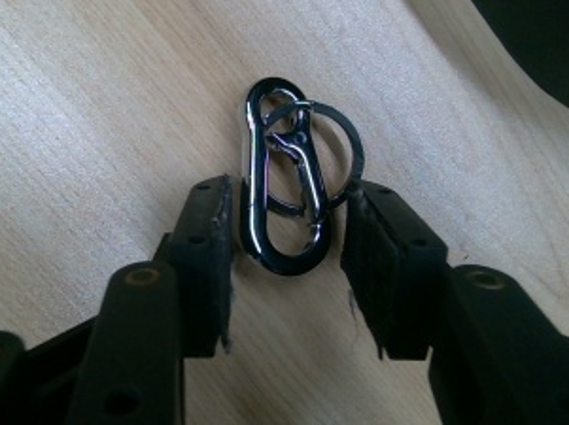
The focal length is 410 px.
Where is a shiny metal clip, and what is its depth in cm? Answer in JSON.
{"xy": [267, 140], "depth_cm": 9.3}
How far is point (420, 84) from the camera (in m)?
0.11
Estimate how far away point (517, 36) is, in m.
0.10
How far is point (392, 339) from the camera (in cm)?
7.6
